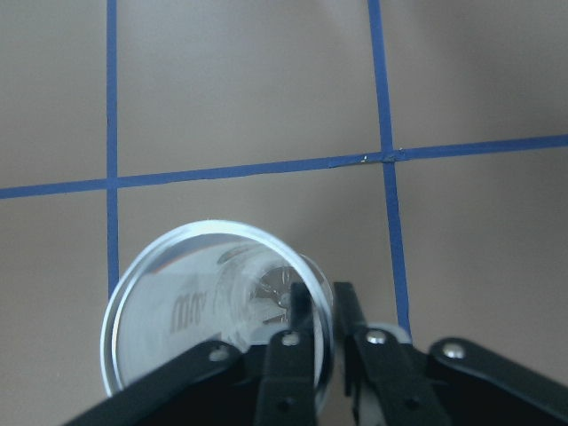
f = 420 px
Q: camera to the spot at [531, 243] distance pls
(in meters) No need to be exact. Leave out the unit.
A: 0.33
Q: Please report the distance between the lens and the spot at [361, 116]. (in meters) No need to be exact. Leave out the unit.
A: 0.36
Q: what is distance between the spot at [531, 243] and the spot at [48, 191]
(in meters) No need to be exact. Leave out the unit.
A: 0.42
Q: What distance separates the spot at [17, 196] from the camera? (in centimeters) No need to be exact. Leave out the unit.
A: 38
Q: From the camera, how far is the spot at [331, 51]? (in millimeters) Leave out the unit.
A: 369
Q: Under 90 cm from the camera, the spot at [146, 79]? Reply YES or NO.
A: YES
